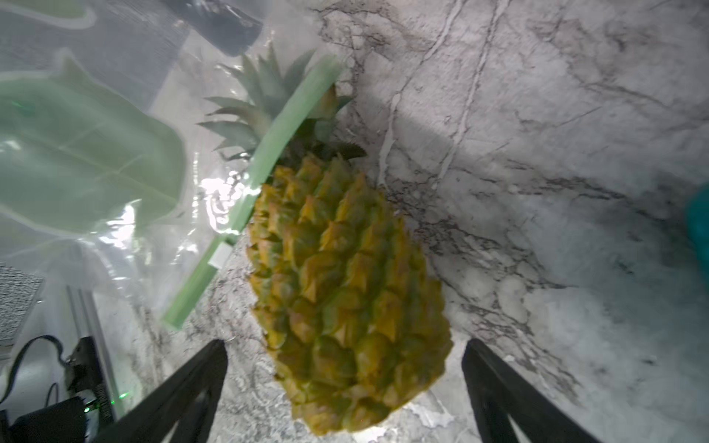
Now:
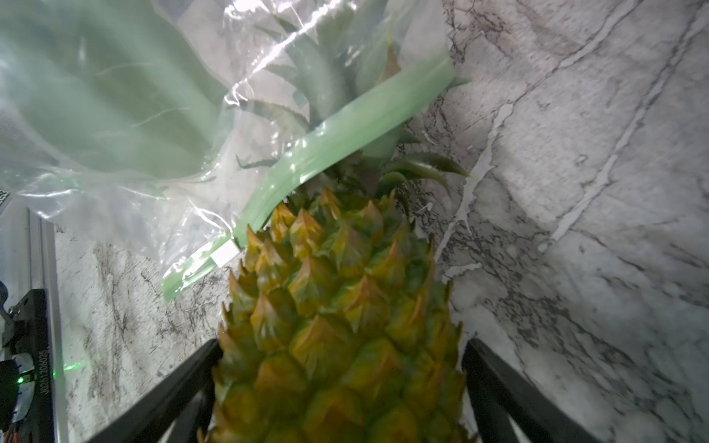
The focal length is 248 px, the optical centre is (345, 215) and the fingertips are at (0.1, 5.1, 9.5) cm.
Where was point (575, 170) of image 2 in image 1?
[444, 127]
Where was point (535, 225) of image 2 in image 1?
[427, 172]
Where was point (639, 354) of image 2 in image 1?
[502, 238]
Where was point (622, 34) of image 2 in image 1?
[457, 28]
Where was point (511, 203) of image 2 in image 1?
[410, 162]
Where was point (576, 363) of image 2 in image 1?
[467, 257]
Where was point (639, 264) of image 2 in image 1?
[492, 178]
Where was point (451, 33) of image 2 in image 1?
[352, 54]
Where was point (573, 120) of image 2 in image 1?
[438, 94]
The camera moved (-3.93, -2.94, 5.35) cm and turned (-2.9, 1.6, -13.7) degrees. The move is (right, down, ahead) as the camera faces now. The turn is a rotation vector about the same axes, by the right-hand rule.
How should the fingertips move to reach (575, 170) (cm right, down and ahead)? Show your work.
In image 1: (444, 127)
Lens distortion: small
With the camera's turn undone = (444, 127) rotated by (2.9, -1.6, 13.7) degrees = (457, 139)
Shift in x = 457 - 575 = -118 px
Pixels from centre = 457 - 345 = 112 px
Depth = (focal length * move right - pixels from centre * move ahead) / shift = (248 * (-3.93) - 112 * 5.35) / (-118) = (-974.64 - 599.2) / (-118) = -1573.84 / (-118) = 13.3 cm
Right of the camera ~ 12.4 cm
Down from the camera ~ -2.2 cm
Offset = (right, down, depth) - fingertips = (12.4, -2.2, 13.3) - (0.1, 5.1, 9.5) = (12.3, -7.3, 3.8) cm
If I closed now, would that point be between the fingertips? no
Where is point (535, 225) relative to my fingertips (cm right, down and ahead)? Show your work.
In image 1: (427, 172)
Lens distortion: small
With the camera's turn undone = (427, 172) rotated by (2.9, -1.6, 13.7) degrees = (429, 179)
Shift in x = 429 - 535 = -106 px
Pixels from centre = 429 - 345 = 84 px
Depth = (focal length * move right - pixels from centre * move ahead) / shift = (248 * (-3.93) - 84 * 5.35) / (-106) = (-974.64 - 449.4) / (-106) = -1424.04 / (-106) = 13.4 cm
Right of the camera = (x - centre x) * depth / focal length = (535 - 345) * 13.4 / 248 = 10.3 cm
Down from the camera = (y - centre y) * depth / focal length = (225 - 215) * 13.4 / 248 = 0.5 cm
Offset = (right, down, depth) - fingertips = (10.3, 0.5, 13.4) - (0.1, 5.1, 9.5) = (10.2, -4.6, 3.9) cm
If I closed now, would that point be between the fingertips? no
